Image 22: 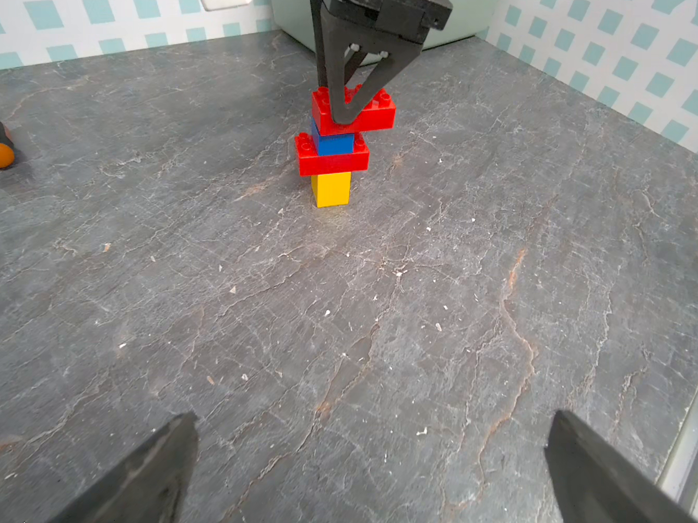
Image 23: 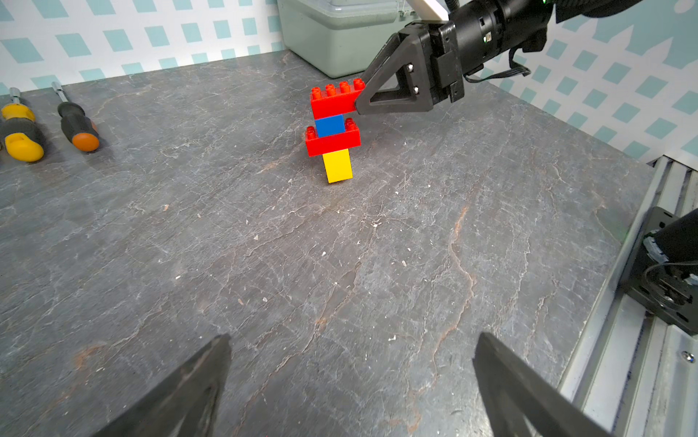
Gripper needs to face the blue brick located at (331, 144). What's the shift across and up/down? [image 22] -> I'd say 0.032 m to the left and 0.020 m up.
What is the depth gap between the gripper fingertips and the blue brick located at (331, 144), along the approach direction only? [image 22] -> The blue brick located at (331, 144) is 0.240 m ahead.
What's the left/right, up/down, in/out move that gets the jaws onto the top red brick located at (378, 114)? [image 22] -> That's 0.008 m to the right, 0.042 m up and 0.240 m forward.
